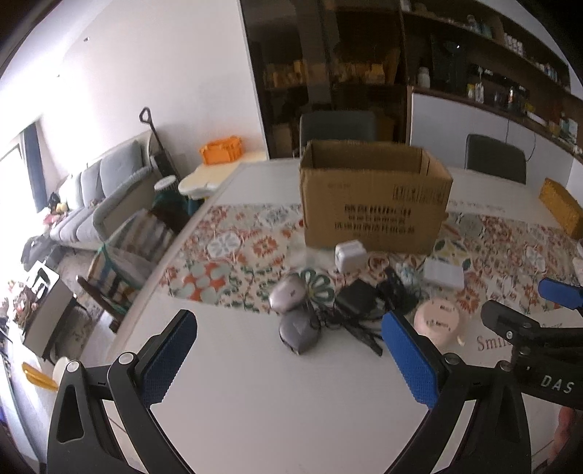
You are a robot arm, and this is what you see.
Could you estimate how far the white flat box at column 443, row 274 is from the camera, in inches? 11.6 inches
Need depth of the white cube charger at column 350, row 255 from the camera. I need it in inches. 12.7 inches
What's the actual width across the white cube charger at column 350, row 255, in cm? 5.1 centimeters
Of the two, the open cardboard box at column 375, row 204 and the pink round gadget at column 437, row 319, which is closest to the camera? The pink round gadget
